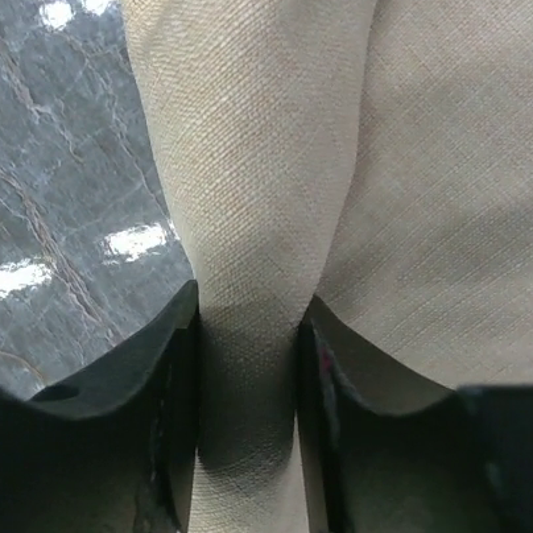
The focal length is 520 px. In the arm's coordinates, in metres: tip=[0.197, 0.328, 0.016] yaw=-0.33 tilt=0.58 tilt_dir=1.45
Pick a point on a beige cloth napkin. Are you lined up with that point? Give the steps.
Beige cloth napkin: pixel (412, 102)
Where the gripper would land: (246, 293)
Gap right in the picture ≈ 0.042 m
Gap up in the picture ≈ 0.053 m
Picture right, in the arm's axes = (cos(yaw), sin(yaw)) = (cos(-0.33), sin(-0.33)) = (0.946, -0.324)
Picture up, in the arm's axes = (-sin(yaw), cos(yaw)) = (0.324, 0.946)
Move = gap right · picture right + gap up · picture up = 0.042 · (0.946, -0.324) + 0.053 · (0.324, 0.946) = (0.057, 0.037) m
Goal = tip + move = (0.197, 0.328) + (0.057, 0.037) = (0.254, 0.365) m
Distance to move = √(0.057² + 0.037²) = 0.068 m
Lined up (within 0.02 m)? 0.068 ≥ 0.02, so no
